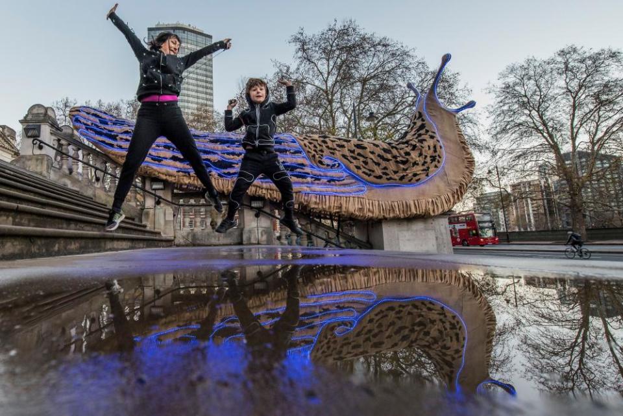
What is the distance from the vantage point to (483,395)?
46 cm

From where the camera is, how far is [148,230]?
7.79 metres

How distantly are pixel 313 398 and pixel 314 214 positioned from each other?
27.2 ft

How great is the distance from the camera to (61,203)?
478 cm

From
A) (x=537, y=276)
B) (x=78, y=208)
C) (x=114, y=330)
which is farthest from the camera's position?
(x=78, y=208)

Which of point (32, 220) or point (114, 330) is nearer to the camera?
point (114, 330)

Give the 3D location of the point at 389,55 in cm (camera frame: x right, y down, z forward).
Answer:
(402, -792, 1583)

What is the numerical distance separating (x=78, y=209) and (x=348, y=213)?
553 cm

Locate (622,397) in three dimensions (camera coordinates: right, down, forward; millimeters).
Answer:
(459, 280, 451)

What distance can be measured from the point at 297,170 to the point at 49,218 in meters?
5.00

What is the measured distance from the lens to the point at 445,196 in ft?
26.2

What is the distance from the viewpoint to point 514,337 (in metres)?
0.75

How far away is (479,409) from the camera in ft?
1.34

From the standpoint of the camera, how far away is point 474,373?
0.54 m

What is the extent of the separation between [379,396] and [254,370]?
8.5 inches

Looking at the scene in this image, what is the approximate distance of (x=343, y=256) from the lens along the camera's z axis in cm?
363

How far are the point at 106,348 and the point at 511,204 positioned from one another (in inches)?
914

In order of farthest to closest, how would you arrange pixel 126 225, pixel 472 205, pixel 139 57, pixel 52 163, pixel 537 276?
pixel 472 205
pixel 52 163
pixel 126 225
pixel 139 57
pixel 537 276

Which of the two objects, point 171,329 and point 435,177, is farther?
point 435,177

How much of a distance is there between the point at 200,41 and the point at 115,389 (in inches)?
2797

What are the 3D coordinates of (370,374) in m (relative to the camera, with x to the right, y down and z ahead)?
(0.10, 0.28, 0.51)

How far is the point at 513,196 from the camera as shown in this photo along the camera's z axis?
20094mm

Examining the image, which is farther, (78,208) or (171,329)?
(78,208)
